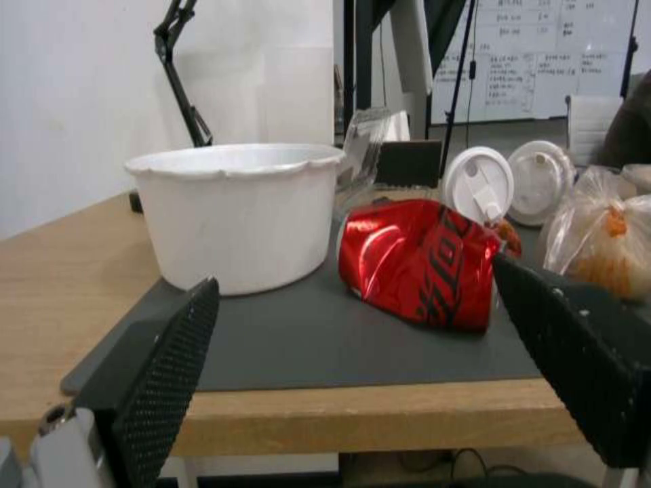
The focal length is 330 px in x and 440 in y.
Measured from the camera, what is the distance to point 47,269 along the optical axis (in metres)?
0.397

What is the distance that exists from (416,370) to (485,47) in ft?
8.662

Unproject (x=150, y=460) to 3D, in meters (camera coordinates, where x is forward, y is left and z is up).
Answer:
(0.078, 0.041, -0.038)

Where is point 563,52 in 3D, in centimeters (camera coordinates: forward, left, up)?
(234.5, -173.2, 107.0)

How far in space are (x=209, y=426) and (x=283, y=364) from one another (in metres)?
0.054

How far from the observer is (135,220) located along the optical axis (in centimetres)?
55.1

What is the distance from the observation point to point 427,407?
0.625 ft

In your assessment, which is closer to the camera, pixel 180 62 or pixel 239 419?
pixel 239 419

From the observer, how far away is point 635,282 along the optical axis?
251mm

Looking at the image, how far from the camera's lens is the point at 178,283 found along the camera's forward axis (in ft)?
1.020

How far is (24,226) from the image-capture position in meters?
0.821

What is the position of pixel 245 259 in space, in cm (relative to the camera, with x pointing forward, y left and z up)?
(29.0, 6.9, -0.7)

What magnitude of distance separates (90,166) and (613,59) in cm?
321.8

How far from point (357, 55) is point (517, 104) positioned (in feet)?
6.949

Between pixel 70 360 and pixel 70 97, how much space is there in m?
0.717

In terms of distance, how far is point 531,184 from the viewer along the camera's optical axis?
43.2 cm

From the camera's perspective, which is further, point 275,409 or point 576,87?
point 576,87

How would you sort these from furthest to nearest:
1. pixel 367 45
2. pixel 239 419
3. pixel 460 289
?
pixel 367 45 > pixel 460 289 > pixel 239 419

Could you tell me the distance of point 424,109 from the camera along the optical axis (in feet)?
8.134

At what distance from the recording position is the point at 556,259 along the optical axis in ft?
0.725

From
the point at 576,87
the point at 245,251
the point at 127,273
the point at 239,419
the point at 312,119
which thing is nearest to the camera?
the point at 239,419

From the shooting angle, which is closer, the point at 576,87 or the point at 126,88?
the point at 126,88

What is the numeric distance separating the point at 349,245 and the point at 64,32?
81.4 cm
